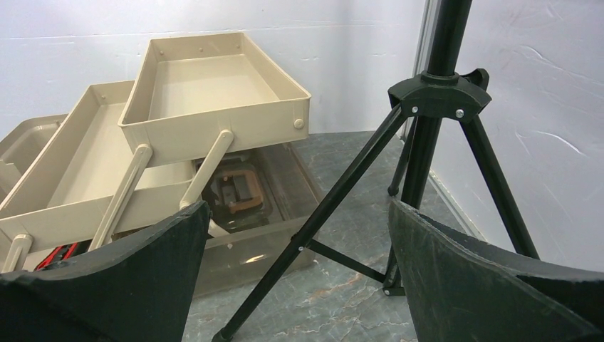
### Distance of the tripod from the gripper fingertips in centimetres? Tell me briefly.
The gap from the gripper tips to the tripod is around 13.8 cm.

